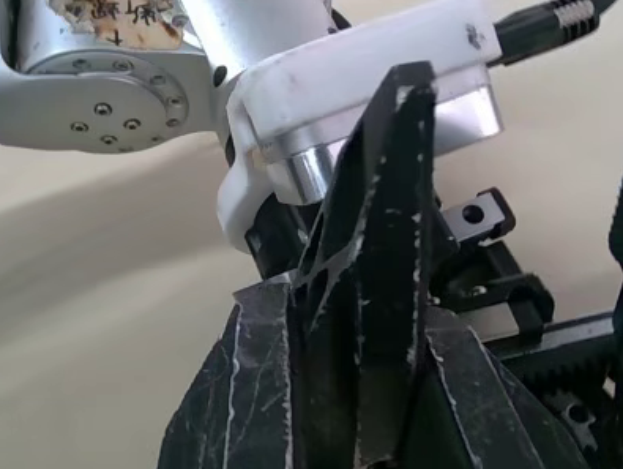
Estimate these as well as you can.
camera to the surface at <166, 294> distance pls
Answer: 22.9 cm
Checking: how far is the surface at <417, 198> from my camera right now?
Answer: 6.8 cm
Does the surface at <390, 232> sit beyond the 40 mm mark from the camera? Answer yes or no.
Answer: Yes
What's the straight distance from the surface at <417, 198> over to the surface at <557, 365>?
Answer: 7.0 cm
